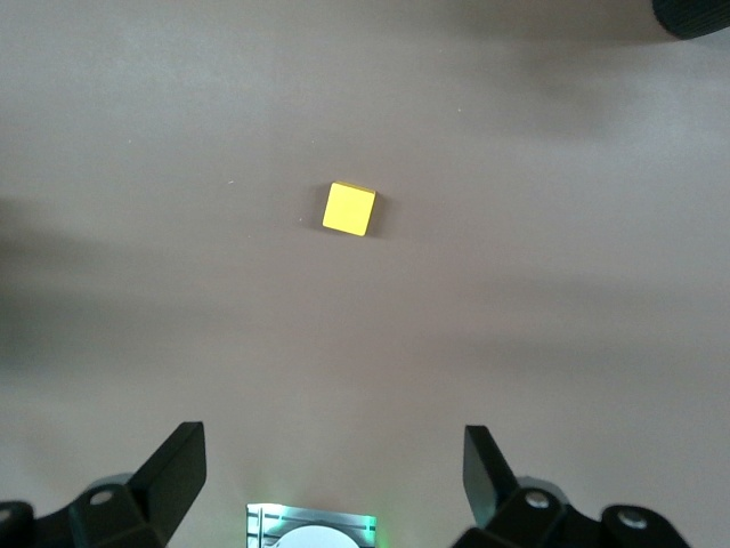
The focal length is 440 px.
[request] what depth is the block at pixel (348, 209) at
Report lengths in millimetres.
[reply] 495
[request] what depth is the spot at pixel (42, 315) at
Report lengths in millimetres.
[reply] 599
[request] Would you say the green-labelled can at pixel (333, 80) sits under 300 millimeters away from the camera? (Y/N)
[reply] Not in frame.
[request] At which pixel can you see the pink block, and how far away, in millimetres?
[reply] Pink block not visible.
